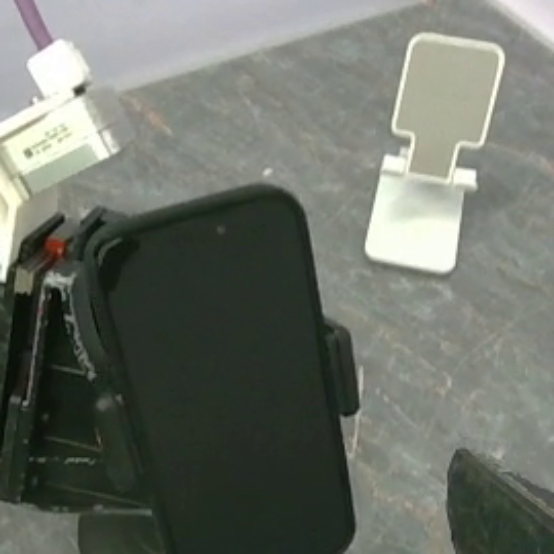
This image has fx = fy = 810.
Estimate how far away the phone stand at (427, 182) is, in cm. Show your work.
Physical size ≈ 15.6 cm
Edge pixels: (409, 266), (459, 40)
Size in pixels = sqrt((459 - 409)^2 + (266 - 40)^2) = 231 px
Distance = focal length * physical size / size in pixels = 810 * 15.6 / 231 = 54.7 cm
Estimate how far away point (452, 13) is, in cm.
78.8
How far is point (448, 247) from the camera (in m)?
0.585
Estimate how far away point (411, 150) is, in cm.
56.6
